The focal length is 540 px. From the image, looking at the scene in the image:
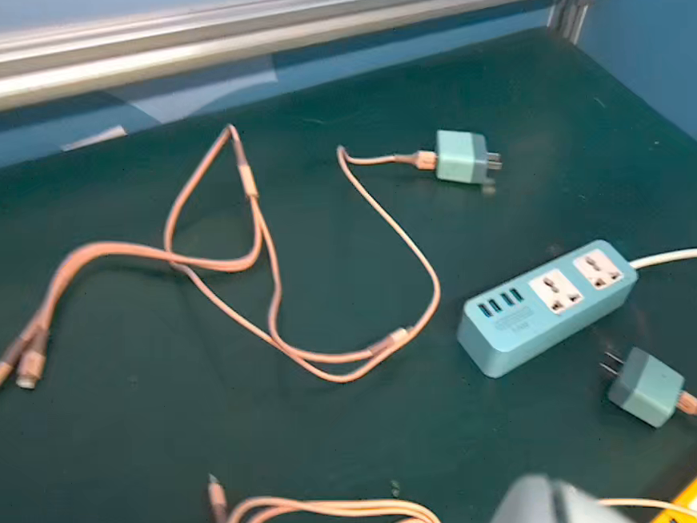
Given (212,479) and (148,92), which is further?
(148,92)

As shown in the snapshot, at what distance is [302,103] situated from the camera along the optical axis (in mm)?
562

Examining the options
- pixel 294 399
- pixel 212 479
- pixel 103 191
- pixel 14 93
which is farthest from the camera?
pixel 103 191

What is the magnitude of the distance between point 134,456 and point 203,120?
0.948 feet

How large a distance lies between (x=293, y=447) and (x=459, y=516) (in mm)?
110

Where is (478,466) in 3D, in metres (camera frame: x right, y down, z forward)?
(0.082, 0.125, 0.328)

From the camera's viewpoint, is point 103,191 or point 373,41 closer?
point 103,191

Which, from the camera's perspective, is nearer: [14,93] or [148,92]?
[14,93]

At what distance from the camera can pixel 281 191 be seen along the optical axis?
487 millimetres

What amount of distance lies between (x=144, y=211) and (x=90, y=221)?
0.111 ft

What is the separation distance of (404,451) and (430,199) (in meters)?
0.227

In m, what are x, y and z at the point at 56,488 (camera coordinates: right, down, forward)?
(-0.153, 0.118, 0.329)

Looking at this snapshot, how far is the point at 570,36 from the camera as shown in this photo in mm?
705

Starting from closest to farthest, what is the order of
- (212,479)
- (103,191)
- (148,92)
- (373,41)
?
(212,479), (103,191), (148,92), (373,41)

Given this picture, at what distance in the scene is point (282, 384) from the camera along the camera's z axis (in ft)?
1.211

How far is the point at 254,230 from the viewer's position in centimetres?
45.6

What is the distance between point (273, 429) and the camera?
34.8cm

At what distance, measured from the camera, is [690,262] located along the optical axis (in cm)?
45.2

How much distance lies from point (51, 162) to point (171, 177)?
3.12 inches

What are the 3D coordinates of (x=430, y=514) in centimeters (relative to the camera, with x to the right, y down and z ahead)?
(4.7, 14.2, 30.5)

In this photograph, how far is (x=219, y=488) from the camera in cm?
32.3

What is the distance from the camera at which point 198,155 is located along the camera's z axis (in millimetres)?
507

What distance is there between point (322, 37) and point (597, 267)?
0.960 feet
